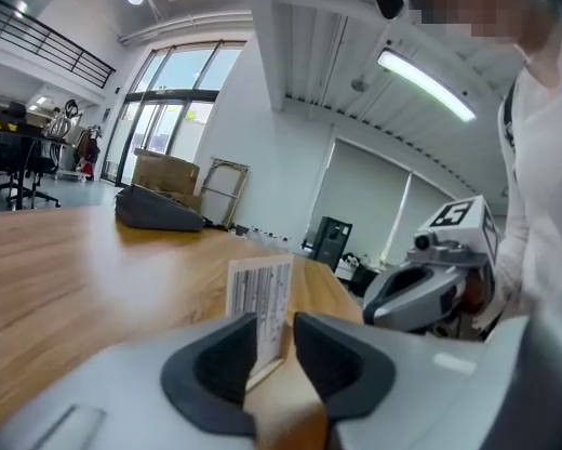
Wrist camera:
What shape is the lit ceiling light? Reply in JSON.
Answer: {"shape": "long rectangle"}
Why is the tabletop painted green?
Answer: It isn't green; it's wood-brown.
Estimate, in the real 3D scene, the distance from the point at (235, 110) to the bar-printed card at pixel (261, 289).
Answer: My estimate is 345 centimetres.
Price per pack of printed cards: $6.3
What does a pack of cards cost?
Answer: $6.3 per pack
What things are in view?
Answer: Gripper jaws, table, printed card, cardboard box, chairs, windows, ceiling light, handheld device, person
